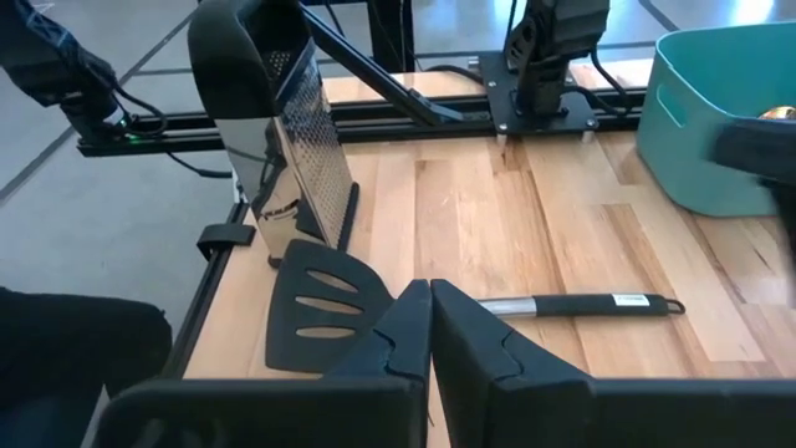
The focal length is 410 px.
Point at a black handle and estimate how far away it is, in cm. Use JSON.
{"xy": [570, 305], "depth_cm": 33.6}
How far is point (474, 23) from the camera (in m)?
2.83
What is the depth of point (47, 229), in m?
1.70
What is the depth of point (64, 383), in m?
0.58
